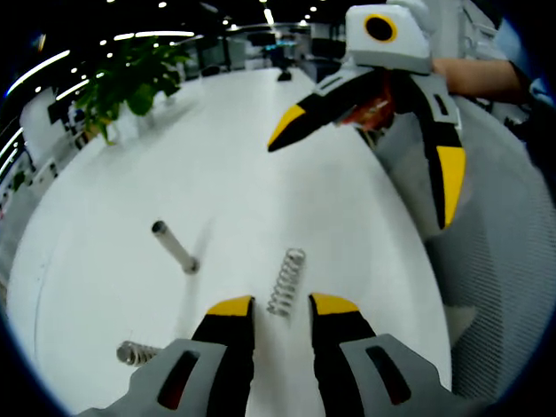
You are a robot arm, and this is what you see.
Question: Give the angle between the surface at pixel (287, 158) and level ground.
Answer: approx. 0 deg

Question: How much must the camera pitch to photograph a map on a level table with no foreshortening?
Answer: approx. 42 deg

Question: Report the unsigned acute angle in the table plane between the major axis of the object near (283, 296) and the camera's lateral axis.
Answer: approx. 73 deg

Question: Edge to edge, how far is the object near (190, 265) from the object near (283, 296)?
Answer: approx. 0.068 m

